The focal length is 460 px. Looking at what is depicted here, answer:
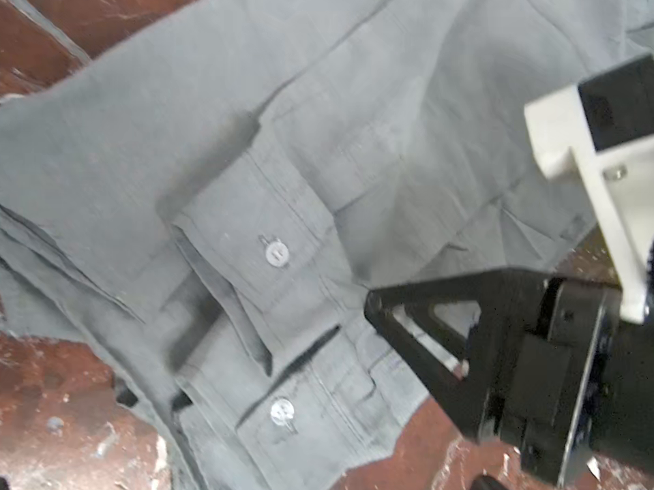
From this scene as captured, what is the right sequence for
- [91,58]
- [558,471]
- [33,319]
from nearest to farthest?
[558,471], [33,319], [91,58]

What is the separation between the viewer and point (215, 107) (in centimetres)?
24.8

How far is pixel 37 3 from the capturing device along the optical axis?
0.203 metres

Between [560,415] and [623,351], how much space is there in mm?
37

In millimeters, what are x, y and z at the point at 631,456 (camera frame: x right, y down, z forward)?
(103, 69, 185)

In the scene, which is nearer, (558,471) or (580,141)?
(558,471)

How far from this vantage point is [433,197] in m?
0.317

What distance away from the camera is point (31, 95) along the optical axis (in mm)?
187

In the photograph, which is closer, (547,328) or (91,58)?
(547,328)

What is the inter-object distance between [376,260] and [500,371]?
111 millimetres

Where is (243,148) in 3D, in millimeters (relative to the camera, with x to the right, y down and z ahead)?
(-48, -50, 252)

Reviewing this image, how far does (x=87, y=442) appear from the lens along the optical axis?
0.201 meters

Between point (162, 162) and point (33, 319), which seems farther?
point (162, 162)

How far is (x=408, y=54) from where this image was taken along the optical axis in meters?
0.309

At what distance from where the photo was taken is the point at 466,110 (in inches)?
13.26

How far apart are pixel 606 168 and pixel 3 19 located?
267mm

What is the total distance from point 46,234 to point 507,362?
19.2 centimetres

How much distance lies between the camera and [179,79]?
0.779 feet

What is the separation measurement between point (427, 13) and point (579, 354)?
0.229 m

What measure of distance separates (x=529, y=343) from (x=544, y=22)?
0.275 m

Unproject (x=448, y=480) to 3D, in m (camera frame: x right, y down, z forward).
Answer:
(0.073, 0.139, 0.310)

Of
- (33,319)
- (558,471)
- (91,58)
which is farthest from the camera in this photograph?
(91,58)

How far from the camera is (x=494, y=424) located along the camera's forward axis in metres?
0.192
